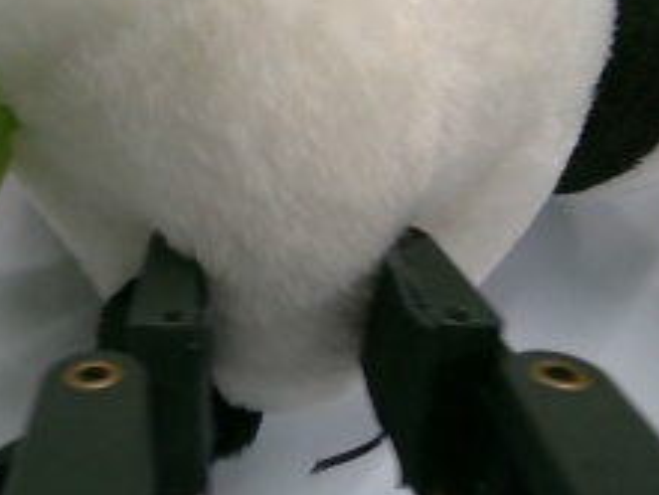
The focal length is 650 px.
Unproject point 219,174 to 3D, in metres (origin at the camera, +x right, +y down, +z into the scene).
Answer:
(-0.014, -0.009, 0.081)

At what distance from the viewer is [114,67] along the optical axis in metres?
0.077

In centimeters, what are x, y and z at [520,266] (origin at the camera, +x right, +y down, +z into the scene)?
(5.8, 0.6, 21.4)

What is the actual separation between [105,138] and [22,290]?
0.062 metres

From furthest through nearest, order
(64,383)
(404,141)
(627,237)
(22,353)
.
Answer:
1. (627,237)
2. (22,353)
3. (404,141)
4. (64,383)

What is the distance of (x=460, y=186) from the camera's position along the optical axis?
99 millimetres

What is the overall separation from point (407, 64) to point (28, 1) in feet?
0.162

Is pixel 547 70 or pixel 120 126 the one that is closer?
pixel 120 126

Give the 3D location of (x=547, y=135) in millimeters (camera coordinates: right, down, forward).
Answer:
(32, -17, 104)

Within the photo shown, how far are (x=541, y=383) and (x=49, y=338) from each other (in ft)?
0.314

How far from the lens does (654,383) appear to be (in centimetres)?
20.9

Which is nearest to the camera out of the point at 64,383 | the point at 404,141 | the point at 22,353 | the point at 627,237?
the point at 64,383

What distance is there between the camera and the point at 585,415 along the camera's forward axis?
66 millimetres

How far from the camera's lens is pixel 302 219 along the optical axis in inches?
3.32

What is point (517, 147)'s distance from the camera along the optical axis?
0.102 metres

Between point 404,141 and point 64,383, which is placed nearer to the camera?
point 64,383

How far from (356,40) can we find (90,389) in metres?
0.050

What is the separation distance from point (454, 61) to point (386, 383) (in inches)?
1.93

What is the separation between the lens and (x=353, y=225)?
87 mm

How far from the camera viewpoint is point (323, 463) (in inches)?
5.47

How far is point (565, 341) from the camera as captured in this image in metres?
0.201
